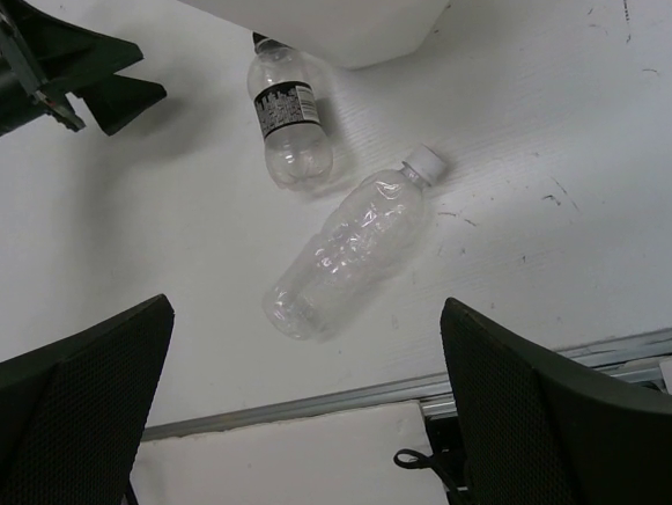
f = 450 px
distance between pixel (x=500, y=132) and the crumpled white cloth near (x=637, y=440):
crumpled white cloth not visible
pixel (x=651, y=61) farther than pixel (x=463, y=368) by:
23 cm
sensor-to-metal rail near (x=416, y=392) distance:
45 cm
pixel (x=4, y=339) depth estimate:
65 cm
